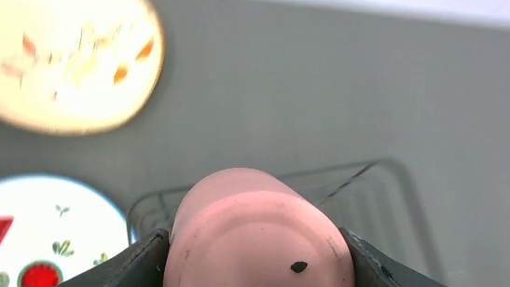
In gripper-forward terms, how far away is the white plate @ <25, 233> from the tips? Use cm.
11.4cm
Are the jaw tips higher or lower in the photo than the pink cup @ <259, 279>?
higher
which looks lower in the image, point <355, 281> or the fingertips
point <355, 281>
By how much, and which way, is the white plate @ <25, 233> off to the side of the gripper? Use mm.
left 225mm
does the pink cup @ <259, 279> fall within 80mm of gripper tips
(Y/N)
Y
